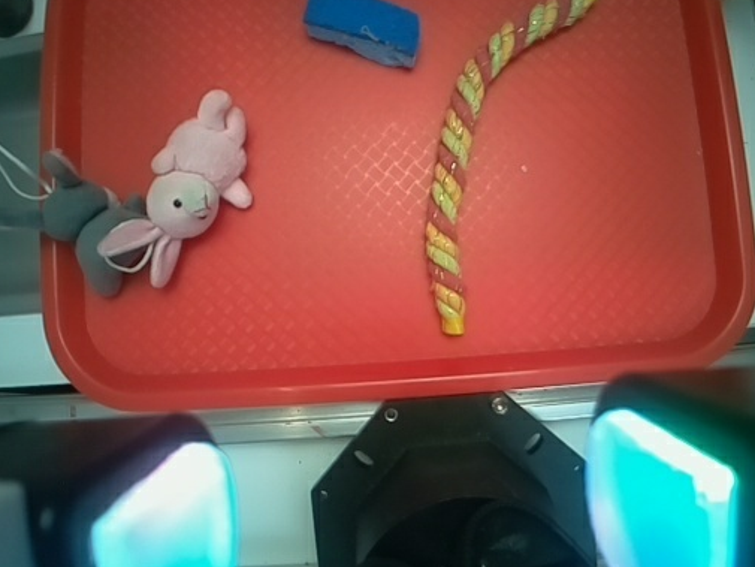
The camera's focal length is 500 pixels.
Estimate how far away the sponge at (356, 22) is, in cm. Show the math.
Actual size ≈ 6.8 cm
Opposite edges: (307, 5), (418, 45)
Size in pixels = sqrt((418 - 307)^2 + (45 - 5)^2) = 118 px
Depth = focal length * actual size / size in pixels = 500 * 6.8 / 118 = 28.8 cm
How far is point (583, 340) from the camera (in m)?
0.282
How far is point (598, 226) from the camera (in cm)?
28.6
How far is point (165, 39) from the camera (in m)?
0.291
